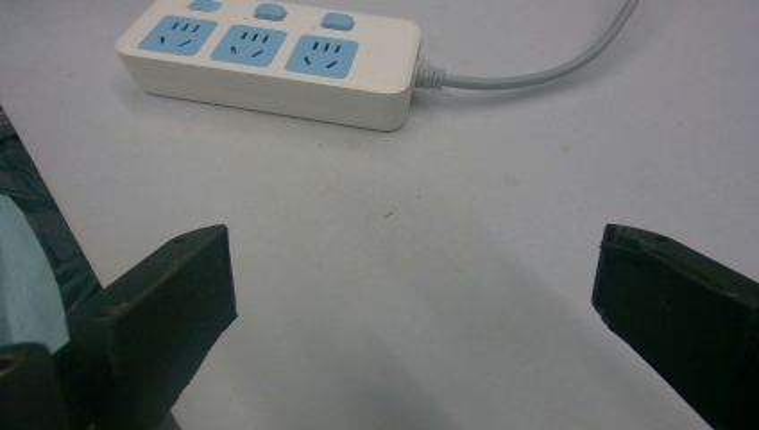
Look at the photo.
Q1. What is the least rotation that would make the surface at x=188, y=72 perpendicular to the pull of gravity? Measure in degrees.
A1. approx. 86°

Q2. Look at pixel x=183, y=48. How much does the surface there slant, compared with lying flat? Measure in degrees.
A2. approx. 1°

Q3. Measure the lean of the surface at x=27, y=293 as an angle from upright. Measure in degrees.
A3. approx. 87°

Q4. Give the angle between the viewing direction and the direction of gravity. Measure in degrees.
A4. approx. 34°

